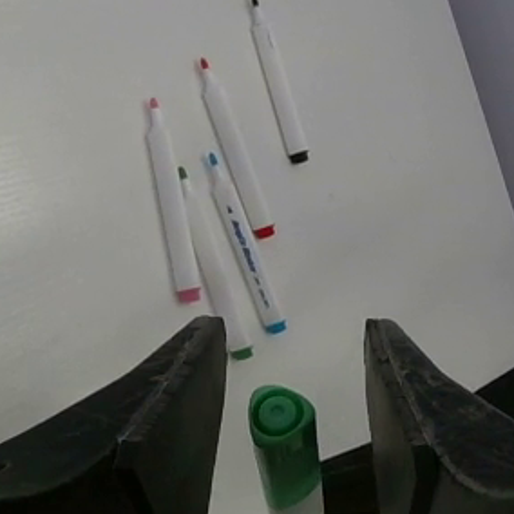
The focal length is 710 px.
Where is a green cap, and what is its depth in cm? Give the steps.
Location: (283, 418)
Edge pixels: (258, 449), (315, 443)
Apparent span = √((315 − 258)² + (449 − 443)²) = 57 px
True span ≈ 1.1 cm
Depth = focal length × true span / apparent span = 710 × 1.1 / 57 = 13.7 cm
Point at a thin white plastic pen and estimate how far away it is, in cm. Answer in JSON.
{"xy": [263, 35], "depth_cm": 45.8}
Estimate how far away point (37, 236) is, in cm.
31.9
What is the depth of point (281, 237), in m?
0.447
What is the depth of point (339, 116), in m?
0.519
